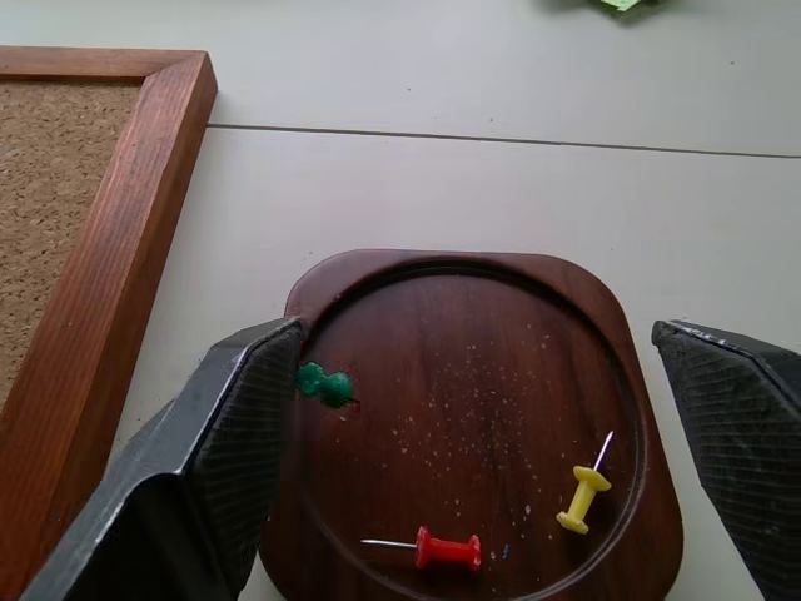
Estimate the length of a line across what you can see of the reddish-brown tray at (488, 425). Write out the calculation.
Physical span ~ 9.3 cm
Edge pixels: (303, 425), (655, 425)
Apparent span = 655 - 303 = 352 px
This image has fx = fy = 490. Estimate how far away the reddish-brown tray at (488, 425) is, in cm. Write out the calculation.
Depth = focal length * physical span / apparent span = 490 * 9.3 / 352 = 12.9 cm
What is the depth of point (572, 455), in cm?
12.4
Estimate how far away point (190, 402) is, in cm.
6.5
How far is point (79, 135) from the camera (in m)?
0.164
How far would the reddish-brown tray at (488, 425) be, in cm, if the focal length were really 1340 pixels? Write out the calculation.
Depth = focal length * physical span / apparent span = 1340 * 9.3 / 352 = 35.4 cm
